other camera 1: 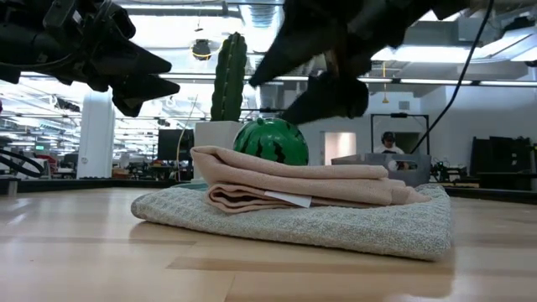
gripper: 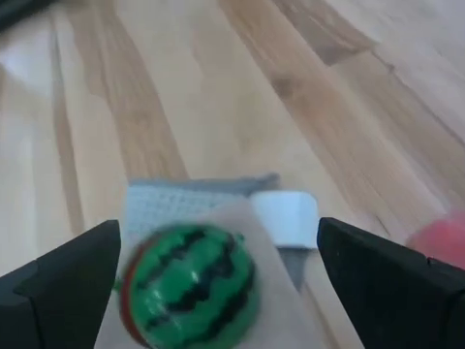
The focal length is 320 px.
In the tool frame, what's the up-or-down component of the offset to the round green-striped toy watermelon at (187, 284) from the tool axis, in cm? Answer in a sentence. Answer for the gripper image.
Aligning the fingers with the round green-striped toy watermelon at (187, 284), as seen in the wrist camera, takes a vertical move of 2.6 cm down.

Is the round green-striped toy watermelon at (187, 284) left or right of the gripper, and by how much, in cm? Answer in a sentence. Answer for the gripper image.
Compared with the fingertips, the round green-striped toy watermelon at (187, 284) sits off to the side by 1.2 cm left.

